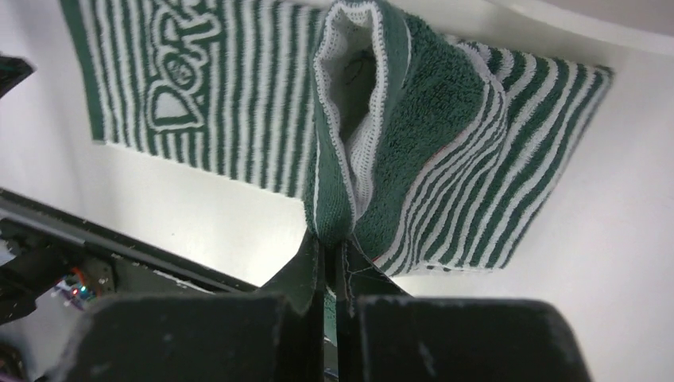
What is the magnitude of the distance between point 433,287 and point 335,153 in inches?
11.64

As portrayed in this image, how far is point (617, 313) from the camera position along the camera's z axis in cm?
31.9

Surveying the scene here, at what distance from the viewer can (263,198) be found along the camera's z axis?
369 mm

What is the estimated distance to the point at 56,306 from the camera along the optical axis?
0.596 m

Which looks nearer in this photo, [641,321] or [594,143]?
[594,143]

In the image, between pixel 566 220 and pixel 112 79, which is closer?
pixel 566 220

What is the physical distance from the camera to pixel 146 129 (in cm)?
36.3

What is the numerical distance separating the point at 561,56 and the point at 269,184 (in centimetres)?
27.0

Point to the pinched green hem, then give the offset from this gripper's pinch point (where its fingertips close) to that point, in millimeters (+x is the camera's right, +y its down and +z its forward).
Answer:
(342, 208), offset (4, -11, -34)

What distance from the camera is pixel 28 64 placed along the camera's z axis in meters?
0.293

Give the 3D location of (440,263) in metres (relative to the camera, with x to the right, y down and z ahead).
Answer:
(0.087, 0.058, 0.283)

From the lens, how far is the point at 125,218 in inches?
17.56

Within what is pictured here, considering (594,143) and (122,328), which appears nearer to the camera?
(122,328)

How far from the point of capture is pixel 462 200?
0.254 meters

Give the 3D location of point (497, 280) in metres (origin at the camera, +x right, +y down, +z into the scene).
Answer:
(0.159, 0.087, 0.336)

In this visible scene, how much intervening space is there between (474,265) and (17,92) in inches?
20.81

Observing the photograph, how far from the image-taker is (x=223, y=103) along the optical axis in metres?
0.323

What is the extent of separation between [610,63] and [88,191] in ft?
1.828
